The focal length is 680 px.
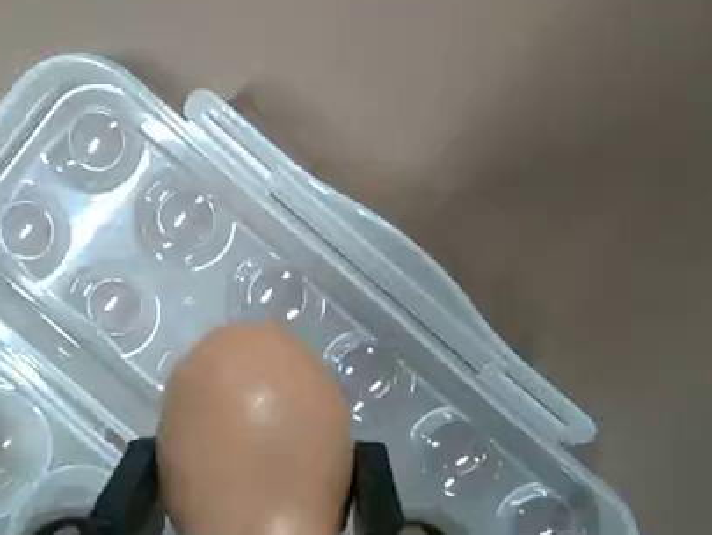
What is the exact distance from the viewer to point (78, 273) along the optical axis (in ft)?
0.893

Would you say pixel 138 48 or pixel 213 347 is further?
pixel 138 48

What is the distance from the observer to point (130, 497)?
0.120m

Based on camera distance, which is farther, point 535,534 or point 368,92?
point 535,534

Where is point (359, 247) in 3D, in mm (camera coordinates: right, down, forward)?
(1, -7, 250)

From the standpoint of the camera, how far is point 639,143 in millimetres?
270

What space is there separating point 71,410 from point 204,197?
4.04 inches

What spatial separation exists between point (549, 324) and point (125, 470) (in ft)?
0.632

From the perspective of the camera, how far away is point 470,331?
0.251m

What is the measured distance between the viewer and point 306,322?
27.5 centimetres

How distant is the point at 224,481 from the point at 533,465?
0.177 metres

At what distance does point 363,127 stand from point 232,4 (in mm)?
70

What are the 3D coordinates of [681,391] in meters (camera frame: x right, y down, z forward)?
(0.129, 0.049, 0.283)

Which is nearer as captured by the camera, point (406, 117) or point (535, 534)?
point (406, 117)

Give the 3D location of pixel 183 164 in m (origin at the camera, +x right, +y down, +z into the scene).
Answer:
(-0.069, -0.041, 0.265)

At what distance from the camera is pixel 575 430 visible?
0.262 metres

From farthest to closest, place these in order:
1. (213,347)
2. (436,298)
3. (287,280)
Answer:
(287,280) > (436,298) > (213,347)

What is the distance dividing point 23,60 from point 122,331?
0.381ft

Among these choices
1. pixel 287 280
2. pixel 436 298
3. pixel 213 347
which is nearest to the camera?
pixel 213 347

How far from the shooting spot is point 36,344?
265 mm

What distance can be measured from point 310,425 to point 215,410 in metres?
0.021

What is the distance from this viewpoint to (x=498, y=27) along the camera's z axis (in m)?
0.263

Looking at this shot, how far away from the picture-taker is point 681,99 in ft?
0.881
